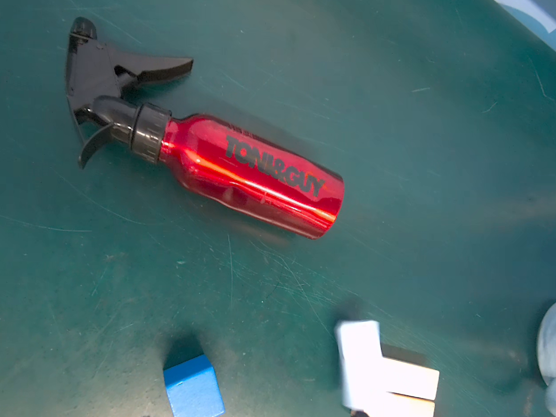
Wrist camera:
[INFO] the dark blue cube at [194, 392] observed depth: 0.164 m.
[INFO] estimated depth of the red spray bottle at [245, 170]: 0.182 m.
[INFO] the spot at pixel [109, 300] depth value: 0.177 m.
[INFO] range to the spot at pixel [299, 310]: 0.231 m.
